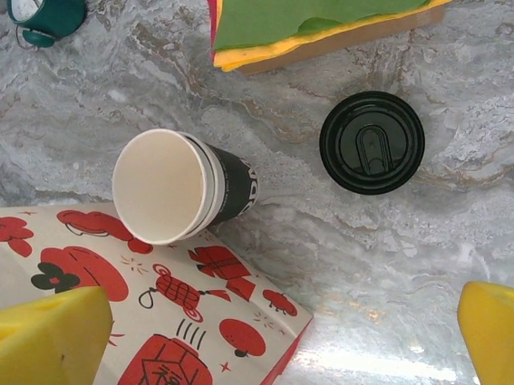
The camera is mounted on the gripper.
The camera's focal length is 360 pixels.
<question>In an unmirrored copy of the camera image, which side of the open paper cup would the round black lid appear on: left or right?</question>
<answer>Right</answer>
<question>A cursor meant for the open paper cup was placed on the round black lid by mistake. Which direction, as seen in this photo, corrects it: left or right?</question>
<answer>Left</answer>
